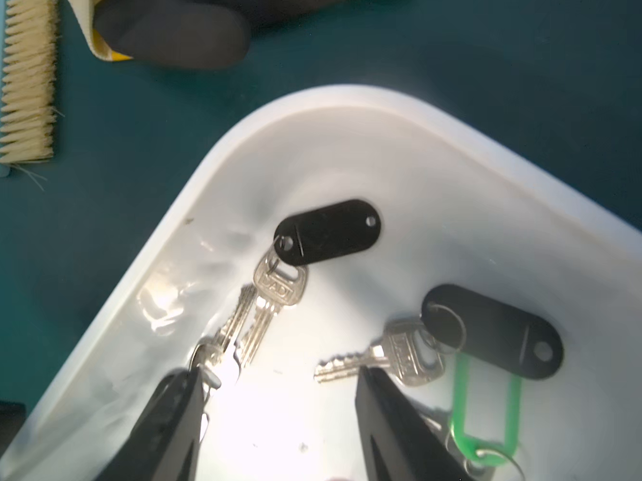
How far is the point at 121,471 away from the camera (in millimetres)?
59

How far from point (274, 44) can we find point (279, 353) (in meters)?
0.143

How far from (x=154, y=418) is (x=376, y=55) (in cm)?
15.7

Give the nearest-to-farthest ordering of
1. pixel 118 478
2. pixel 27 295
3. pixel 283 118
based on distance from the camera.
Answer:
pixel 118 478 → pixel 283 118 → pixel 27 295

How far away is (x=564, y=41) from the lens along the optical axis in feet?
0.468

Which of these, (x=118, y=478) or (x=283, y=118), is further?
(x=283, y=118)

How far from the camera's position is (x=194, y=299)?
0.420 feet

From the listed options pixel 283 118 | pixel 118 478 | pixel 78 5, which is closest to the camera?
pixel 118 478

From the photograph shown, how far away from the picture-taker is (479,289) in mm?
139

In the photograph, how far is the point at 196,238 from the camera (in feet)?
0.338

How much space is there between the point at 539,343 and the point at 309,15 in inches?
6.44

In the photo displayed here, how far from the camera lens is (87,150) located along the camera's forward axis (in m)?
0.173

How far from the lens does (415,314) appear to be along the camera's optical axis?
144 mm

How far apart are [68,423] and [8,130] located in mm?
179

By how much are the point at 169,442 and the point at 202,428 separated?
0.313 ft

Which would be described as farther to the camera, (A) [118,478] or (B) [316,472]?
(B) [316,472]

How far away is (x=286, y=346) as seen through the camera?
0.153 m

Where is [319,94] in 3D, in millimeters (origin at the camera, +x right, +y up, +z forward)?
(-1, 37, 86)

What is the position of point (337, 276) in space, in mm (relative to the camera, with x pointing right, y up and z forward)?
(6, -14, 150)

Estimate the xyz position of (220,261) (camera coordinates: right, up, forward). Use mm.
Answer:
(-42, -8, 128)

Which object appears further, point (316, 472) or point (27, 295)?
point (27, 295)

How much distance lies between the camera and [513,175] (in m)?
0.090

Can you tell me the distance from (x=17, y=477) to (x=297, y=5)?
0.686 feet
